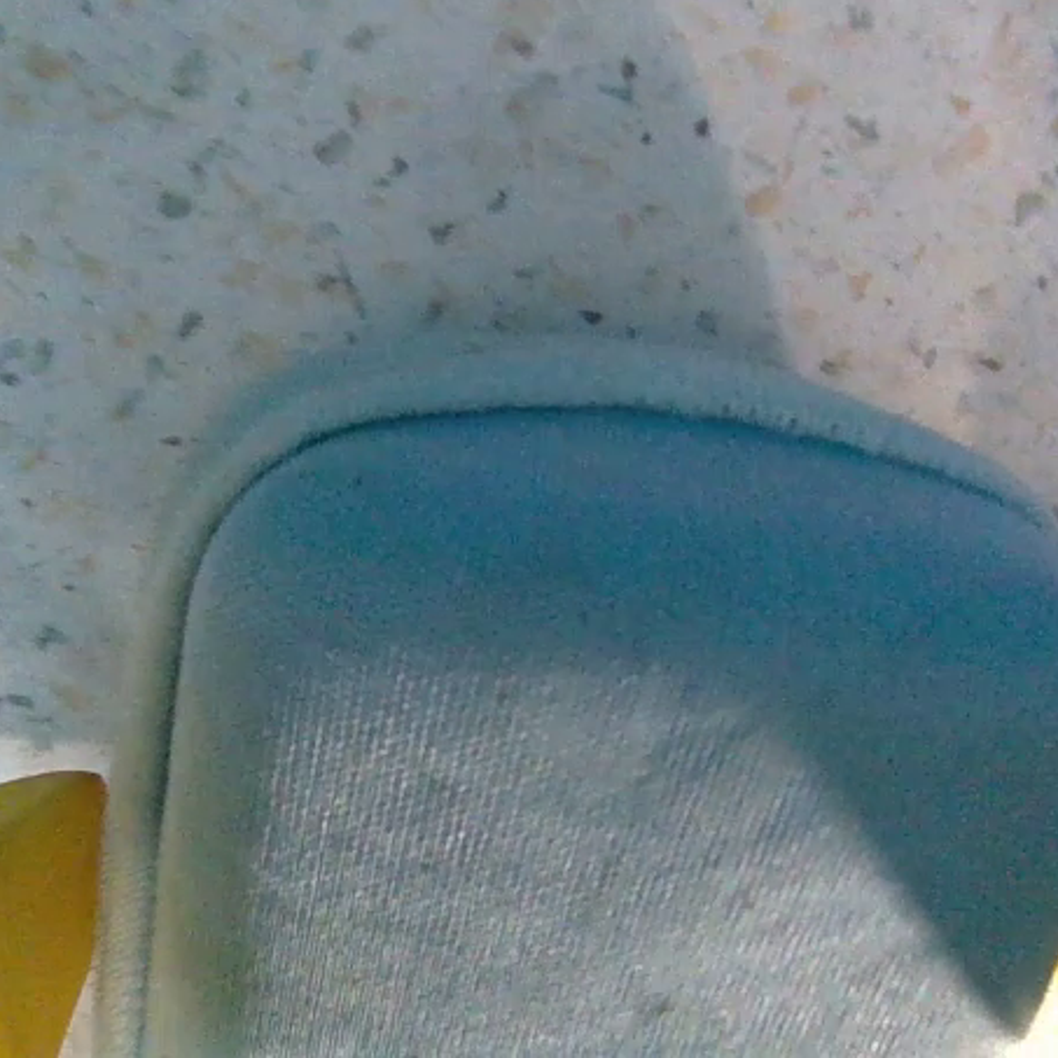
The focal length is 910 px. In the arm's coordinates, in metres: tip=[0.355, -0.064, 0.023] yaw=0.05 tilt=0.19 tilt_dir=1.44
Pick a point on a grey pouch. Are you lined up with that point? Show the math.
Grey pouch: at (606, 734)
Where the gripper would land: (570, 830)
Gap right in the image ≈ 0.003 m
Gap up in the image ≈ 0.022 m
Image right, in the arm's axes = (cos(yaw), sin(yaw)) = (cos(0.05), sin(0.05)) = (0.999, 0.050)
Image up, in the arm's axes = (-sin(yaw), cos(yaw)) = (-0.050, 0.999)
Move = gap right * image right + gap up * image up = 0.003 * (0.999, 0.050) + 0.022 * (-0.050, 0.999) = (0.002, 0.022) m
Goal = tip + move = (0.355, -0.064) + (0.002, 0.022) = (0.357, -0.042) m
Length of the move = sqrt(0.002^2 + 0.022^2) = 0.022 m
Lined up (within 0.02 m)? 0.022 >= 0.02, so no
